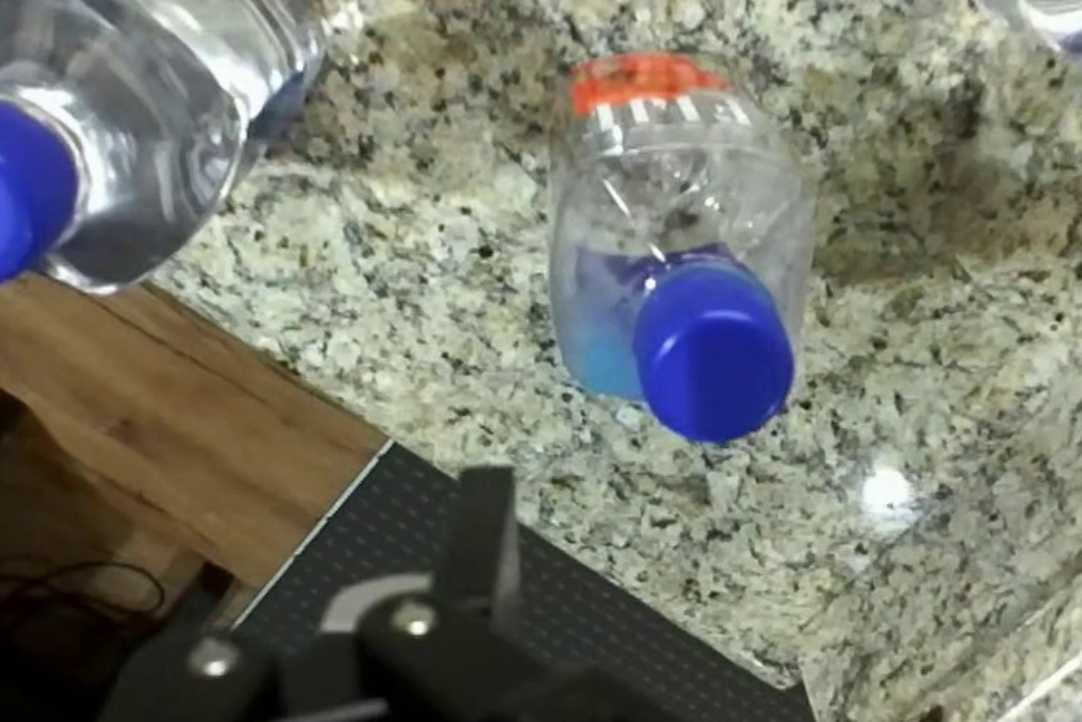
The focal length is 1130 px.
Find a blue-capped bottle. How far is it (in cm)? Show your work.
Location: (677, 181)
Edge pixels: (552, 248), (812, 248)
Size in pixels = 812 - 552 = 260 px
Actual size ≈ 6.4 cm
Distance from the camera = focal length * actual size / size in pixels = 1130 * 6.4 / 260 = 27.8 cm
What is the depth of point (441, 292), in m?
0.40
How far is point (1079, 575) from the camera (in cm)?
35.9
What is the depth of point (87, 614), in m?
1.50
